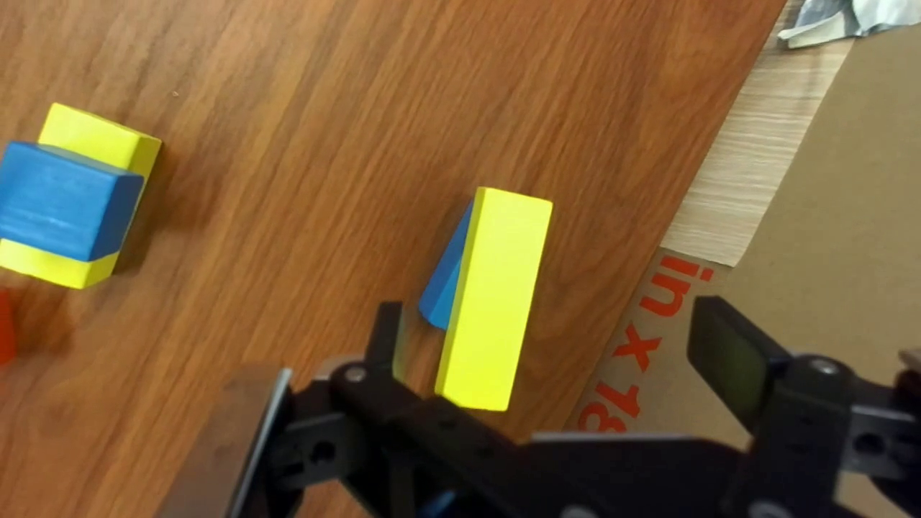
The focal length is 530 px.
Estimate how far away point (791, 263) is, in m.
0.23
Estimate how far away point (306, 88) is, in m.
0.22
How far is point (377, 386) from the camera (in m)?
0.11
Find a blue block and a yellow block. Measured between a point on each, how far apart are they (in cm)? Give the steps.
Blue block: at (68, 195), depth ≈ 15.6 cm
Yellow block: at (509, 218), depth ≈ 19.7 cm
Difference across the image ≈ 13.4 cm
Depth difference = 19.7 − 15.6 = 4.1 cm
Straight-line distance = √(difference across the image² + depth difference²) = √(13.4² + 4.1²) = 14.0 cm
